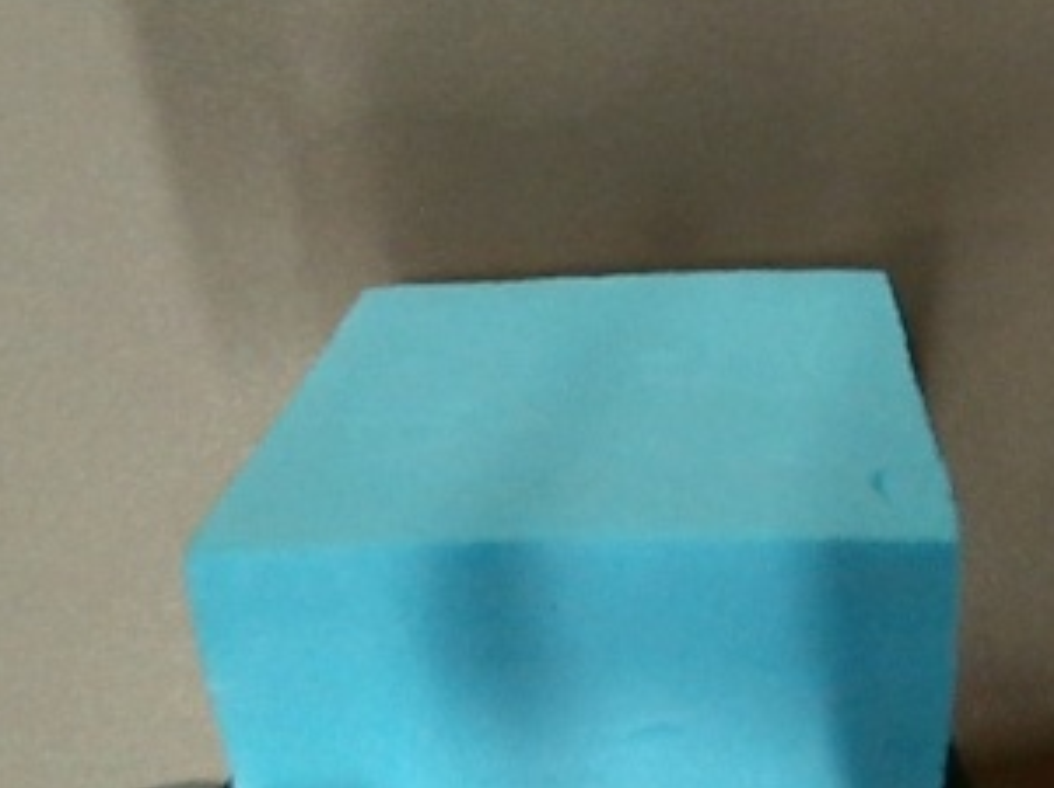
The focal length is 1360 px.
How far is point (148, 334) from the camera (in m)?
0.168
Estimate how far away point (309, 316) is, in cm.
16.9
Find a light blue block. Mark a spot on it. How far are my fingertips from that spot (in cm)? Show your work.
Where the fingertips would meet: at (622, 762), depth ~ 16.4 cm
Light blue block: at (576, 576), depth ~ 10.5 cm
Forward = object depth - fingertip depth = 10.5 - 16.4 = -5.9 cm
Right of the fingertips ~ 0.0 cm
Down from the fingertips ~ -3.7 cm
Distance = sqrt(forward**2 + right**2 + down**2) = sqrt((-5.9)**2 + 0.0**2 + (-3.7)**2) = 7.0 cm
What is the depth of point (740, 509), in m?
0.108
